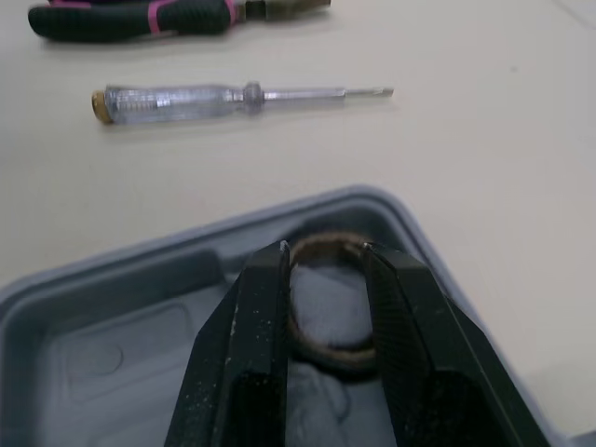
i need the depth for the tape roll near 328,356
Depth: 90 mm.
Has the spot at pixel 183,299 got more than 43 mm of space between it and the camera?
yep
Less than 100 mm from the camera: is that where the spot at pixel 470,333 is?
yep
From the tape roll near 328,356, how far is the spot at pixel 79,408?
62 mm
Give me the depth of the spot at pixel 139,323.
Looks like 101 mm.
Can you tell how far the spot at pixel 347,415 is from the camera?
Approximately 85 mm.
